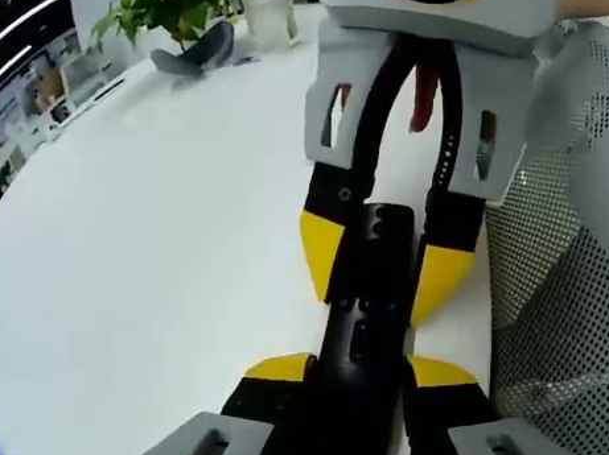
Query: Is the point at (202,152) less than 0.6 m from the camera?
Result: Yep
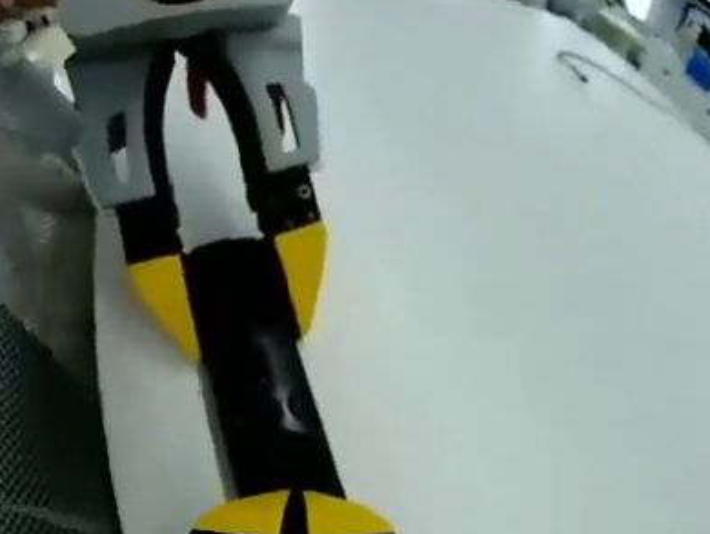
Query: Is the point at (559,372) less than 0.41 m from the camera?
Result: Yep
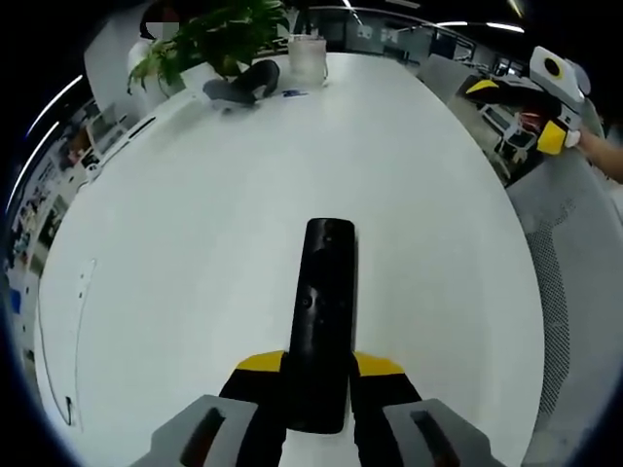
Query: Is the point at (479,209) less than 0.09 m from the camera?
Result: Nope
